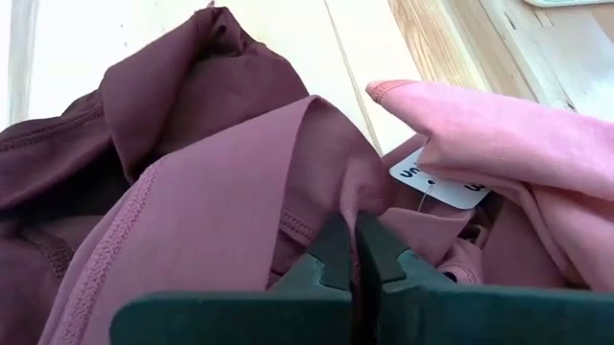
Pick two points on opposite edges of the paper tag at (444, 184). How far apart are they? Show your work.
Real size ~ 3.0 cm
Endpoints: (402, 160), (476, 203)
Apparent size = sqrt((476 - 402)**2 + (203 - 160)**2) = 86 px
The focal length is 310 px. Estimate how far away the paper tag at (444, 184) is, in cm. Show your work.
Depth = focal length * real size / apparent size = 310 * 3.0 / 86 = 10.8 cm
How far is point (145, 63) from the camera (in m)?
0.121
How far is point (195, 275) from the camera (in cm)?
7.8
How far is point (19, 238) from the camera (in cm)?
10.2
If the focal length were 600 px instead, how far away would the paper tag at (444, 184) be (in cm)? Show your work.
Depth = focal length * real size / apparent size = 600 * 3.0 / 86 = 20.9 cm
